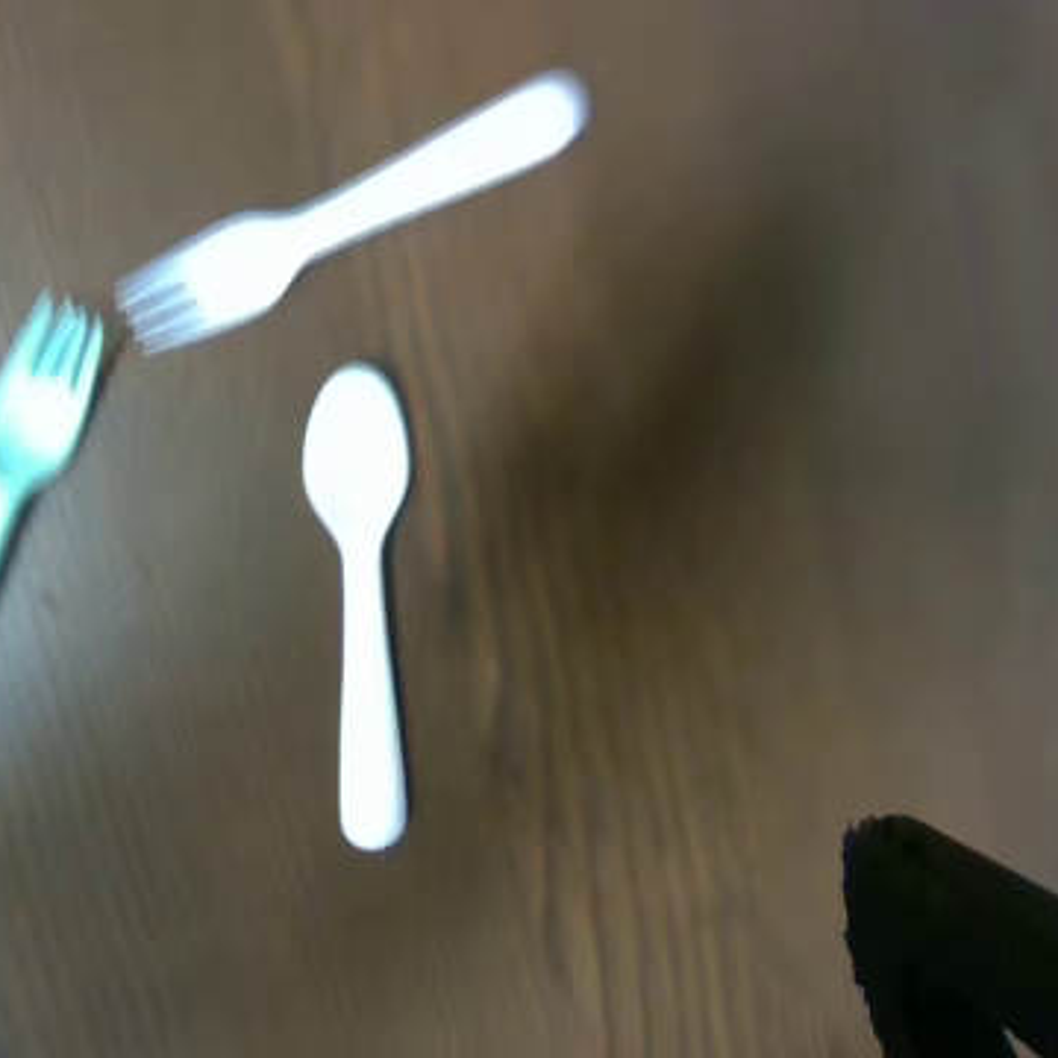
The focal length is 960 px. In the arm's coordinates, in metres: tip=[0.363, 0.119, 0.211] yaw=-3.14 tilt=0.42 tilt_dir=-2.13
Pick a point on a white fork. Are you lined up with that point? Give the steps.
White fork: at (213, 283)
Where the gripper would land: (227, 567)
Error right in the picture ≈ -0.005 m
Error up in the picture ≈ 0.090 m
Picture right, in the arm's axes = (cos(yaw), sin(yaw)) = (cos(-3.14), sin(-3.14)) = (-1.000, -0.002)
Picture up, in the arm's axes = (-sin(yaw), cos(yaw)) = (0.002, -1.000)
Move = error right × picture right + error up × picture up = -0.005 × (-1.000, -0.002) + 0.090 × (0.002, -1.000) = (0.005, -0.090) m
Goal = tip + move = (0.363, 0.119) + (0.005, -0.090) = (0.368, 0.029) m
Length of the move = √(0.005² + (-0.090)²) = 0.090 m
Lined up (within 0.02 m)? 0.090 ≥ 0.02, so no
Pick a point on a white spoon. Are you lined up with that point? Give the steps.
White spoon: at (357, 465)
Where the gripper would land: (227, 567)
Error right in the picture ≈ 0.040 m
Error up in the picture ≈ 0.034 m
Picture right, in the arm's axes = (cos(yaw), sin(yaw)) = (cos(-3.14), sin(-3.14)) = (-1.000, -0.002)
Picture up, in the arm's axes = (-sin(yaw), cos(yaw)) = (0.002, -1.000)
Move = error right × picture right + error up × picture up = 0.040 × (-1.000, -0.002) + 0.034 × (0.002, -1.000) = (-0.040, -0.034) m
Goal = tip + move = (0.363, 0.119) + (-0.040, -0.034) = (0.323, 0.085) m
Length of the move = √((-0.040)² + (-0.034)²) = 0.052 m
Lined up (within 0.02 m)? 0.052 ≥ 0.02, so no
